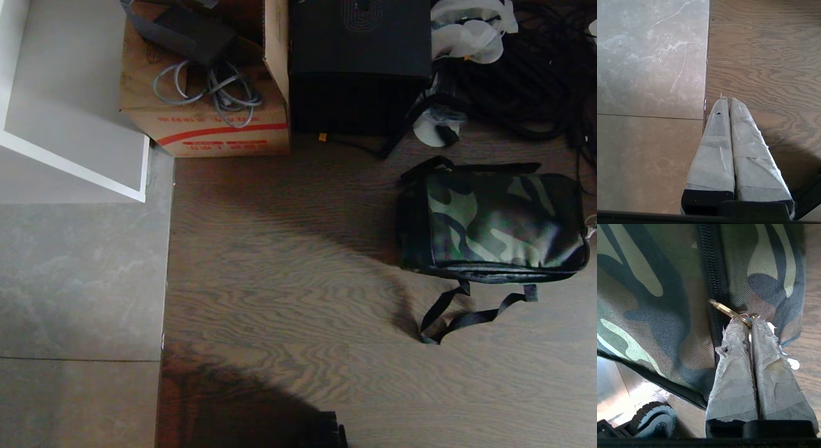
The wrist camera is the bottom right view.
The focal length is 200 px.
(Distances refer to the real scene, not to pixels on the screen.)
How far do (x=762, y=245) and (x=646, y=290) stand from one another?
111 mm

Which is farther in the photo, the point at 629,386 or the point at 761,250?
the point at 629,386

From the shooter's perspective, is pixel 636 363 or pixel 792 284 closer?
pixel 792 284

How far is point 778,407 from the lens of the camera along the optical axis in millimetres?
71

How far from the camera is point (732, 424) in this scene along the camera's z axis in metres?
0.07

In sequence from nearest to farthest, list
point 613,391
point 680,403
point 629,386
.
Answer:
1. point 680,403
2. point 629,386
3. point 613,391

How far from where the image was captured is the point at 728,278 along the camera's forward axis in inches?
5.64

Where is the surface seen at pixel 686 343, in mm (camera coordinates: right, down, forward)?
(-19, 7, 186)

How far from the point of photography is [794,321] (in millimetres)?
242

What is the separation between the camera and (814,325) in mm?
257

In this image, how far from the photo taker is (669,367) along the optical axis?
0.728ft

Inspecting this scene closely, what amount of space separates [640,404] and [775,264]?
3.206 ft

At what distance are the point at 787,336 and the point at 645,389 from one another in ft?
2.36

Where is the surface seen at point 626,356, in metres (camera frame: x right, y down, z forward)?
(-0.112, 0.029, 0.288)

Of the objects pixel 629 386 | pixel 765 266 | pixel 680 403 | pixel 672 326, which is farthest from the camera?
pixel 629 386

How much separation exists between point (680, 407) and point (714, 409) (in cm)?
62.9

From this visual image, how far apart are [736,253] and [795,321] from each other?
0.14 m

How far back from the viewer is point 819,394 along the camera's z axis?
11.42 inches

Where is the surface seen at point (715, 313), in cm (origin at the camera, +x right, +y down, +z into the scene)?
(0.6, -1.7, 15.0)

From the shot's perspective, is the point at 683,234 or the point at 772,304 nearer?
the point at 683,234

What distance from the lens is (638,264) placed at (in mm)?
184

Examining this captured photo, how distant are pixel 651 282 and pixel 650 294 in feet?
0.04

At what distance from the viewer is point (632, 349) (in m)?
0.26
